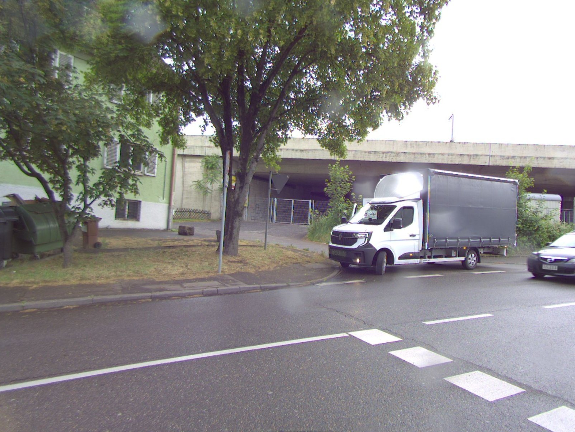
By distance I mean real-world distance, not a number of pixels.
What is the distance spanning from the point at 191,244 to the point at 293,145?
2012 centimetres

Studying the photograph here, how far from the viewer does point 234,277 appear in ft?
28.6

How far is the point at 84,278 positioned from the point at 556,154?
1284 inches

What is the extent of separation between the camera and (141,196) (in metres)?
17.4

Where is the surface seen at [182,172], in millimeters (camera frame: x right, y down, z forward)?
(-9702, -3842, 33040)

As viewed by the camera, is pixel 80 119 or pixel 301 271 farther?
pixel 301 271

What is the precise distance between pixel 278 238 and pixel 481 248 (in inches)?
376

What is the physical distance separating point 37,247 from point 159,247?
10.6 feet

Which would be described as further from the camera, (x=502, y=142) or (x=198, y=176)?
(x=198, y=176)

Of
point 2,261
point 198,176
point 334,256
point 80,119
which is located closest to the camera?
point 80,119

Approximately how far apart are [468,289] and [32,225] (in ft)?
34.2

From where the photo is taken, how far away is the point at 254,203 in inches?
1468

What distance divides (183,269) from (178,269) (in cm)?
12

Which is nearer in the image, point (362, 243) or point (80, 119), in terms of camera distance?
point (80, 119)

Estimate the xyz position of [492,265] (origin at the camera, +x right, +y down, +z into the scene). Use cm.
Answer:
(754, 174, 1273)

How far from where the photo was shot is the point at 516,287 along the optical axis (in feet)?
27.0

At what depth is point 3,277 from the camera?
25.1 ft

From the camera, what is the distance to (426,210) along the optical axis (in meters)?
11.2

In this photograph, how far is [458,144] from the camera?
93.5 ft

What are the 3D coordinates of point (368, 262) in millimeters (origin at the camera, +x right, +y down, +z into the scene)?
(2390, 1310, 10350)

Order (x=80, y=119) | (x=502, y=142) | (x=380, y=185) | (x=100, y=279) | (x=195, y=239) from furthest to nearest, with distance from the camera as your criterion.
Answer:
1. (x=502, y=142)
2. (x=195, y=239)
3. (x=380, y=185)
4. (x=100, y=279)
5. (x=80, y=119)

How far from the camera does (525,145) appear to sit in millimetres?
27616

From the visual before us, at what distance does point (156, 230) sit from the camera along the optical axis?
16.5 meters
